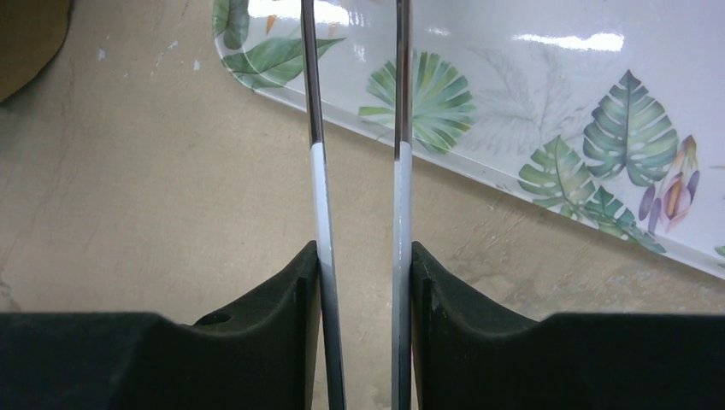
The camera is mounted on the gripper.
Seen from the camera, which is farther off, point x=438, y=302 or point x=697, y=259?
point x=697, y=259

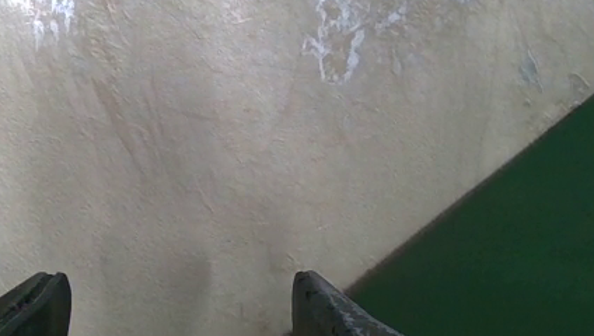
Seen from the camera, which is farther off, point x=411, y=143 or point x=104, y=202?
point x=411, y=143

